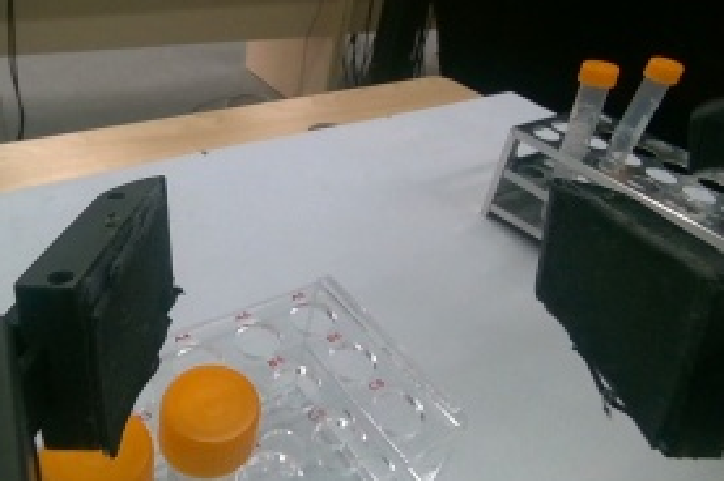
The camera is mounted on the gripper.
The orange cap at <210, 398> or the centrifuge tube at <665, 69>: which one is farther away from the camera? Of the orange cap at <210, 398> and the centrifuge tube at <665, 69>, the camera is farther from the centrifuge tube.
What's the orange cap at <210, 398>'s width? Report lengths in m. The real width of the orange cap at <210, 398> is roughly 0.019 m.
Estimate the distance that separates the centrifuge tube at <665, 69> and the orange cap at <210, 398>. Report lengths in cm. The direct distance between the centrifuge tube at <665, 69> and the orange cap at <210, 398> works out to 38.4 cm.
